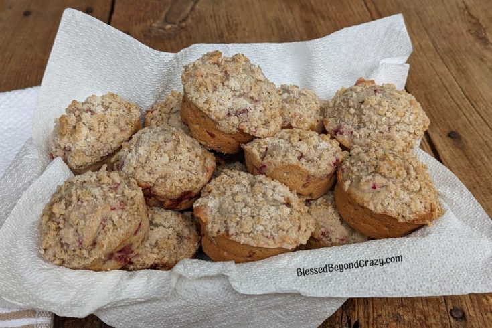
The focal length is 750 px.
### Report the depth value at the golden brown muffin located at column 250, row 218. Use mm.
It's about 446mm away.

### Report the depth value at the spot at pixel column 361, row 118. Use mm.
It's about 501mm away.

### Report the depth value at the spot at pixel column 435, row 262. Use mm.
It's about 447mm away.

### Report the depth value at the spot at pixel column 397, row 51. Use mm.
It's about 594mm away.

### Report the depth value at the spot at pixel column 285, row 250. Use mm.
It's about 452mm away.

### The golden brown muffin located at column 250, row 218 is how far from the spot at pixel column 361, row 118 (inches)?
Looks like 4.4in.

